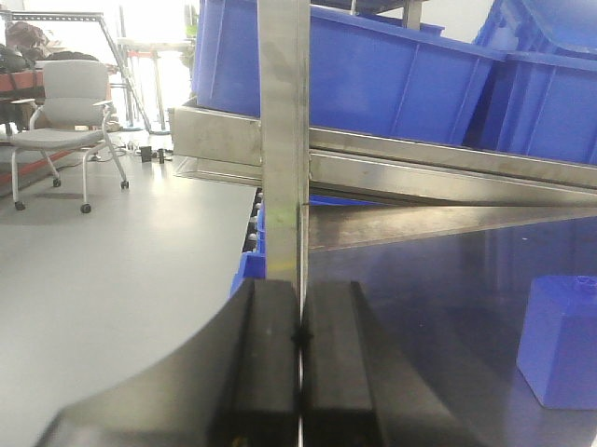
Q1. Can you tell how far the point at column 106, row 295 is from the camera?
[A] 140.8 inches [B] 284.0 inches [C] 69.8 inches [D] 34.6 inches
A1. C

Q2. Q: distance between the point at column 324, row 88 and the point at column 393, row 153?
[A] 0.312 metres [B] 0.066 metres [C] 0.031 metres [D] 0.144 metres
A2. D

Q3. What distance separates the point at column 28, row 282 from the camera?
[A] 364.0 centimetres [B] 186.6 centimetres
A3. B

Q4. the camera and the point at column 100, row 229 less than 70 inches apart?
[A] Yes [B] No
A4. B

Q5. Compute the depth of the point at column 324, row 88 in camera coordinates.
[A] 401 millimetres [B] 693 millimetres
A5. B

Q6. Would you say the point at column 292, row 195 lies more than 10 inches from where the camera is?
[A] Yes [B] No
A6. A

